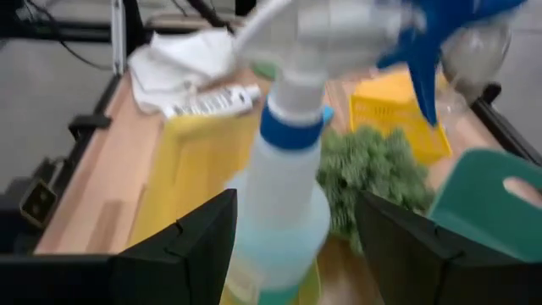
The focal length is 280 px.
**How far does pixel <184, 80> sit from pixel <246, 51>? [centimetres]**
46.1 cm

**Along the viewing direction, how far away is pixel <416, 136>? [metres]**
0.485 m

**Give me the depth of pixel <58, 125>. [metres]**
1.602 m

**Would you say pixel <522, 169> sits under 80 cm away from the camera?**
yes

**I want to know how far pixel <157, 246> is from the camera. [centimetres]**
6.3 cm

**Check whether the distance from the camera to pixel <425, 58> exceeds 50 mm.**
yes

